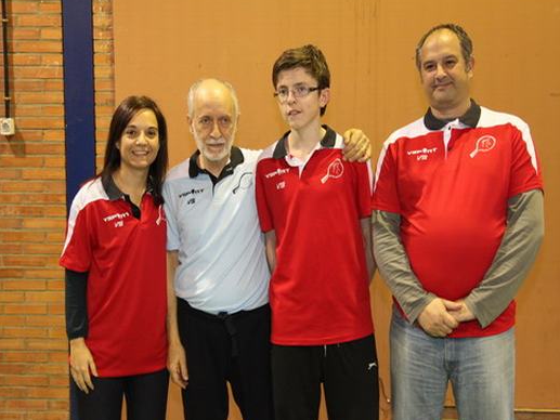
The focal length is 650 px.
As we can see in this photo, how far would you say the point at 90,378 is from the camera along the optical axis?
2.38m

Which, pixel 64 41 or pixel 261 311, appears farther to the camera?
pixel 64 41

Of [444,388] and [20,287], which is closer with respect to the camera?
[444,388]

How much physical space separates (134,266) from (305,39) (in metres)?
1.92

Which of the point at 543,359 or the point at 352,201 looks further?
the point at 543,359

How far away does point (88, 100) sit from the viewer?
12.4 feet

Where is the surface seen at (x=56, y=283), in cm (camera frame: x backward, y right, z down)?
(-387, -135, 44)

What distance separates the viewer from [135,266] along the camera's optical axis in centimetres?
238

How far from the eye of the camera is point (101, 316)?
7.92ft

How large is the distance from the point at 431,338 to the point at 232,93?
1169 mm

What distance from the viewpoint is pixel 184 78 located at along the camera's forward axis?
3.76 meters

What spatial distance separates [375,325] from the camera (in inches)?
152

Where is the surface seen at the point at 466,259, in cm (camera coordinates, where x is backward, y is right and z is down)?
(-226, 64, 17)

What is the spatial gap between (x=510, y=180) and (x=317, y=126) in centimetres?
71

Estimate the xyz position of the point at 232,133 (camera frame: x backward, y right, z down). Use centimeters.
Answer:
(-249, -18, -29)

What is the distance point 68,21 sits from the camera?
12.3ft

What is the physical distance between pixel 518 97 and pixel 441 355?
1.97 metres

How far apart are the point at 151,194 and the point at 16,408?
2203 millimetres

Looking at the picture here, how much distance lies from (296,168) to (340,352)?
694mm

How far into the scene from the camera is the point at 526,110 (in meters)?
3.72

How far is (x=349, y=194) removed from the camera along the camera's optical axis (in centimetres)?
240
